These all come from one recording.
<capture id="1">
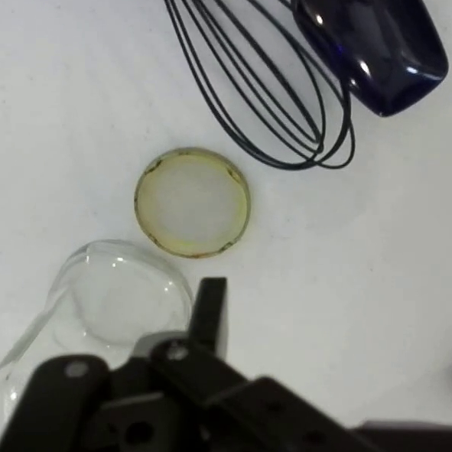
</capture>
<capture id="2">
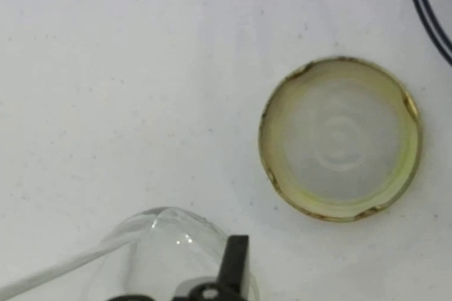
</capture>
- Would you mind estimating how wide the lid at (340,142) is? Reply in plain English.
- For the lid at (340,142), the width is 2.7 inches.
